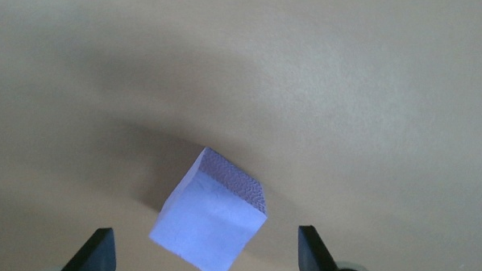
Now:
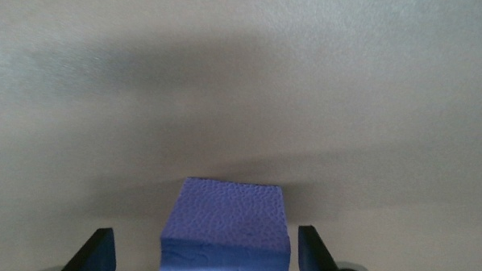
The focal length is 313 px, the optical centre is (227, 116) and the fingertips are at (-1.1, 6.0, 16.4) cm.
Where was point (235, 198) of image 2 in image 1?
[235, 177]
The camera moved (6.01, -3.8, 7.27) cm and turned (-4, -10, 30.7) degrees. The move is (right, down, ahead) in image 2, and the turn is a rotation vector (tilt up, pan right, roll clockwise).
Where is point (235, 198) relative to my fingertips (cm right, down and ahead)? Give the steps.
In image 1: (235, 177)
Lens distortion: small
Without the rotation = (235, 177) rotated by (4, 10, -30.7) degrees = (313, 130)
Shift in x = 313 - 235 = 78 px
Pixels from centre = 313 - 227 = 86 px
Depth = (focal length * move right - pixels from centre * move ahead) / shift = (313 * 6.01 - 86 * 7.27) / 78 = (1881.13 - 625.22) / 78 = 1255.91 / 78 = 16.1 cm
Right of the camera = (x - centre x) * depth / focal length = (235 - 227) * 16.1 / 313 = 0.4 cm
Down from the camera = (y - centre y) * depth / focal length = (198 - 116) * 16.1 / 313 = 4.2 cm
From the fingertips = (right, down, depth) - fingertips = (0.4, 4.2, 16.1) - (-1.1, 6.0, 16.4) = (1.5, -1.8, -0.3) cm
Between the fingers? maybe
